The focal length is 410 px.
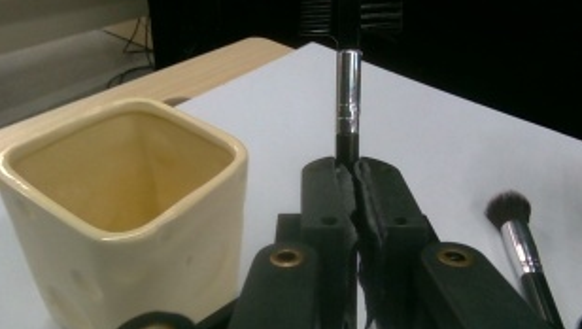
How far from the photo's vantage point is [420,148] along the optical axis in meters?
0.418

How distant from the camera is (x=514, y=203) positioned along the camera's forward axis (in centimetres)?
32.6

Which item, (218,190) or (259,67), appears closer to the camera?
(218,190)

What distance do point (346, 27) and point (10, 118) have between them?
66.16 inches

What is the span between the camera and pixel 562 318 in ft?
0.888

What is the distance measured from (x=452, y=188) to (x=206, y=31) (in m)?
1.265

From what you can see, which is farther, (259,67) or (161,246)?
(259,67)

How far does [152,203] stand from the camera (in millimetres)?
249

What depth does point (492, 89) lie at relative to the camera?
39.09 inches

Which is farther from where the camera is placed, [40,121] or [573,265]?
[40,121]

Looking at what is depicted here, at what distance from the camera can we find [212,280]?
20.4cm

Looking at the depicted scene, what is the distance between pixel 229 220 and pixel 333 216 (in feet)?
0.399

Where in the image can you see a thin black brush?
(348, 101)

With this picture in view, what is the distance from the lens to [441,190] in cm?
36.7

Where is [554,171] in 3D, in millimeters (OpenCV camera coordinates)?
(276, 7, 415)

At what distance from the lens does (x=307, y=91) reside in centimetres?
48.2

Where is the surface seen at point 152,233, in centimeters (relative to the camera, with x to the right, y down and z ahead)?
(-4.9, 2.4, 14.6)

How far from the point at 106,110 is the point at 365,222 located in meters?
0.165
